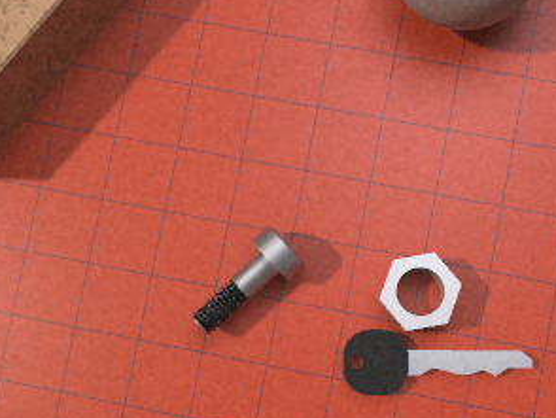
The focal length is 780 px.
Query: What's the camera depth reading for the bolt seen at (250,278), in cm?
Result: ~20.9cm
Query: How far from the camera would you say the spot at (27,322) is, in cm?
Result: ~22.6cm
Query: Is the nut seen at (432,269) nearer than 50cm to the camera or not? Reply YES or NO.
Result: YES
